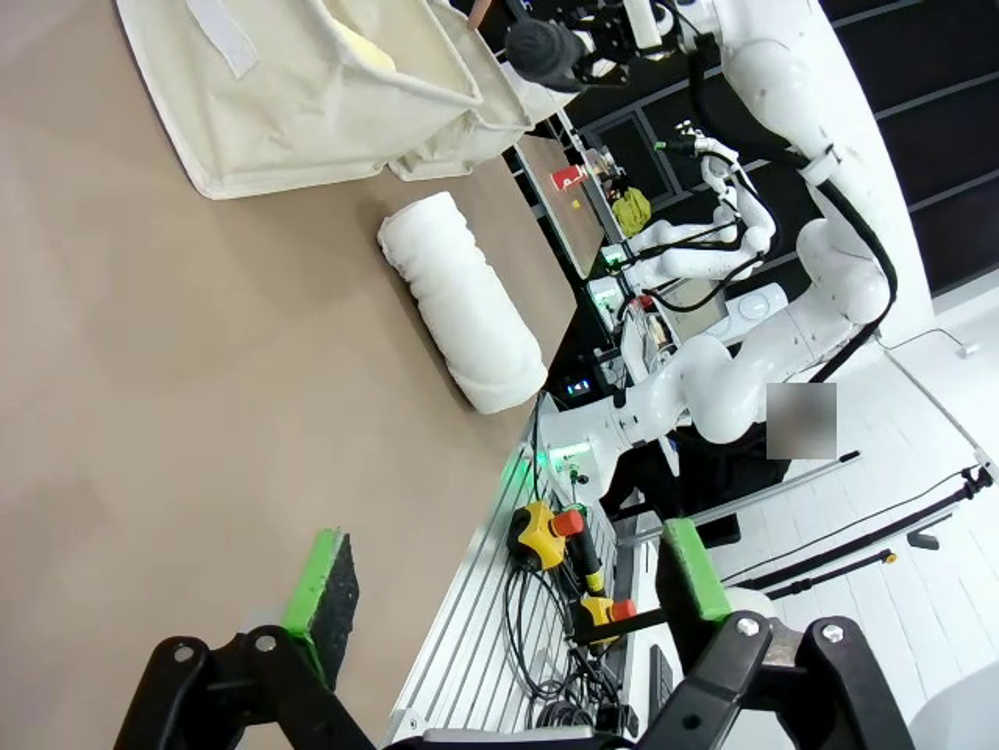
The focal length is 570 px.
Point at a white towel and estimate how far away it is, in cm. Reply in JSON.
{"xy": [465, 302], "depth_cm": 49.5}
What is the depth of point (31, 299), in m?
0.19
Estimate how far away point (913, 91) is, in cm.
301.5
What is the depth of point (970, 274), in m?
3.35
